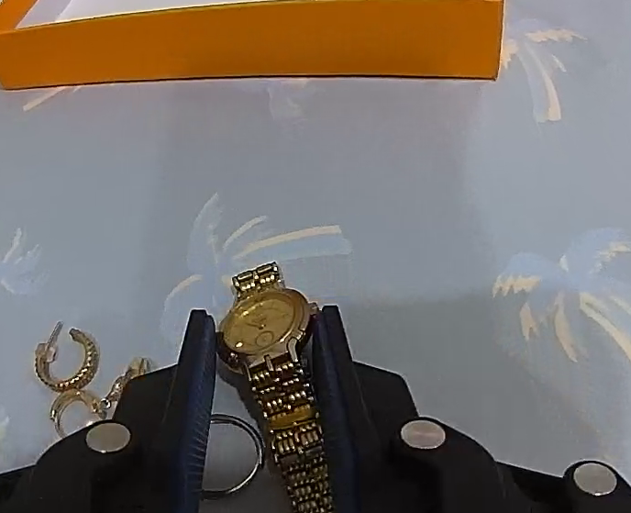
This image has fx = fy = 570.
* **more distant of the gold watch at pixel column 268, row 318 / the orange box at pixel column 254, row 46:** The orange box.
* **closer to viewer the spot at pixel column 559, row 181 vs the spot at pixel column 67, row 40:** The spot at pixel column 559, row 181.
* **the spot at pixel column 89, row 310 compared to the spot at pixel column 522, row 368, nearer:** The spot at pixel column 522, row 368.
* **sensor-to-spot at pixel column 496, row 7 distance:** 0.148 metres.
